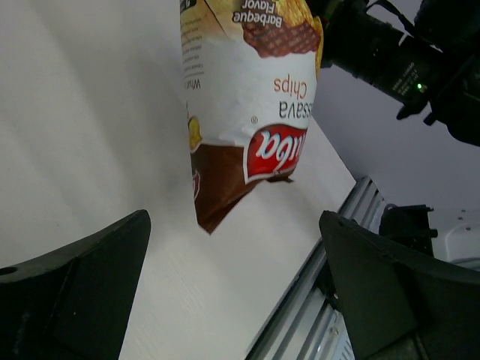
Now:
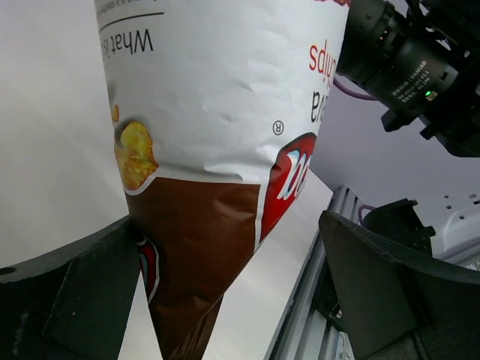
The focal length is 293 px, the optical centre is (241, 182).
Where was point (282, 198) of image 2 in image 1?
moved
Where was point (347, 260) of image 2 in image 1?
on the gripper
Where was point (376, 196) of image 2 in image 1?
[397, 192]
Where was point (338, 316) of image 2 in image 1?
[335, 295]
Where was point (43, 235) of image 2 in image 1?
[102, 185]
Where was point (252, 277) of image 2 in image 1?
[267, 250]
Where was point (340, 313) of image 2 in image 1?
[337, 296]
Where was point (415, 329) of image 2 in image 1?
on the gripper
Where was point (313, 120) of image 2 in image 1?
moved
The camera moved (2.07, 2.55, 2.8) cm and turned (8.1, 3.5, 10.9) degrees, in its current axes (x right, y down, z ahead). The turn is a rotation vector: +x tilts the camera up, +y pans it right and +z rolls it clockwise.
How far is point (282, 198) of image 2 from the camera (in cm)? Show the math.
In image 1: it moved, so can't triangulate
Estimated depth ≈ 11.4 cm
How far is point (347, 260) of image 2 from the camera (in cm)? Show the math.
In image 1: it moves with the camera, so can't triangulate
Estimated depth ≈ 12.1 cm
